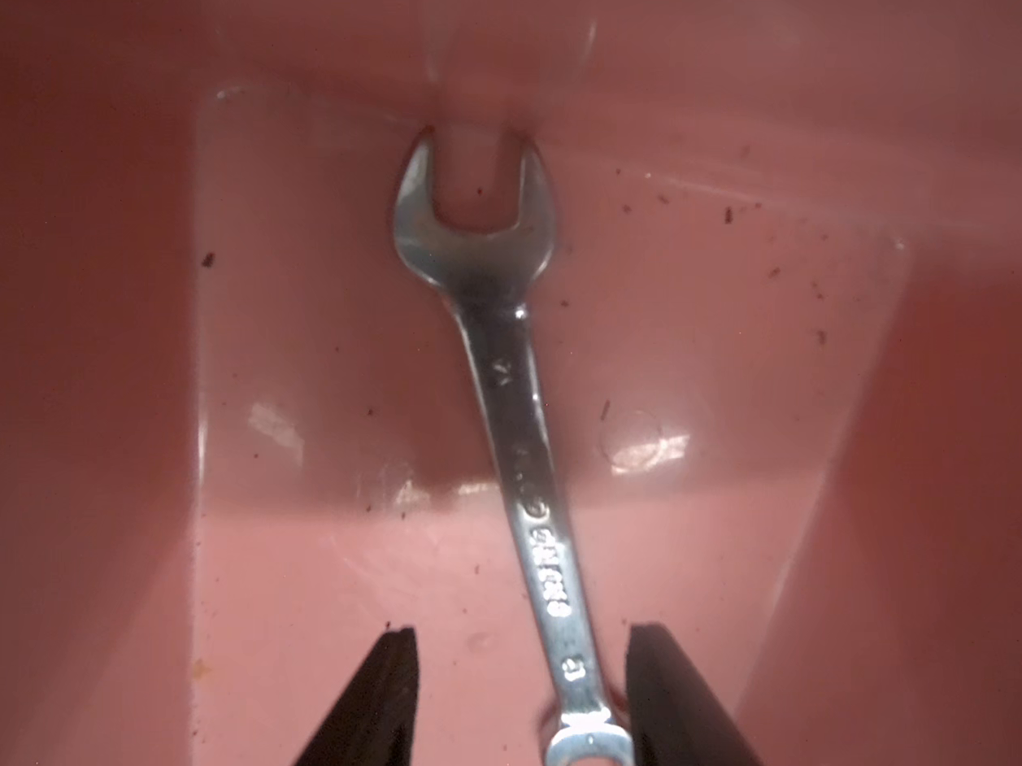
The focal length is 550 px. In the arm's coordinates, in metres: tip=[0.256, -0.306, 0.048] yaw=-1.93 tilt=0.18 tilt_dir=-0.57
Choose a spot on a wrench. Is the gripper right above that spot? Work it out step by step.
Wrench: at (518, 424)
Where the gripper would land: (526, 528)
Error right in the image: about -0.002 m
Error up in the image: about 0.024 m
Image right, in the arm's axes = (cos(yaw), sin(yaw)) = (cos(-1.93), sin(-1.93)) = (-0.352, -0.936)
Image up, in the arm's axes = (-sin(yaw), cos(yaw)) = (0.936, -0.352)
Move = error right * image right + error up * image up = -0.002 * (-0.352, -0.936) + 0.024 * (0.936, -0.352) = (0.023, -0.007) m
New position = tip + move = (0.256, -0.306) + (0.023, -0.007) = (0.279, -0.313) m
Distance to move = sqrt(0.023^2 + (-0.007)^2) = 0.024 m
Lined up (within 0.02 m)? 0.024 >= 0.02, so no
